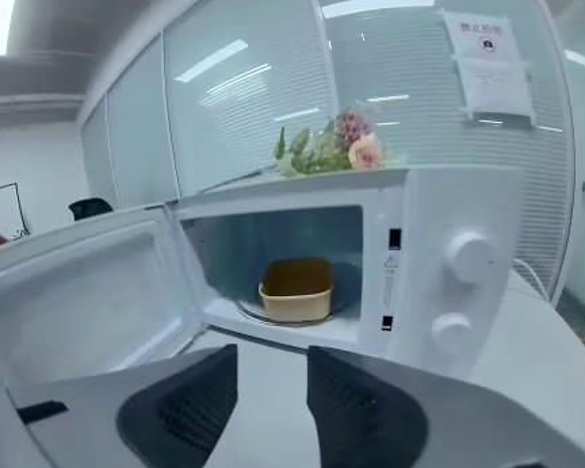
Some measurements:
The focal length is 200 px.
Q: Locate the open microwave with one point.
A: <440, 268>
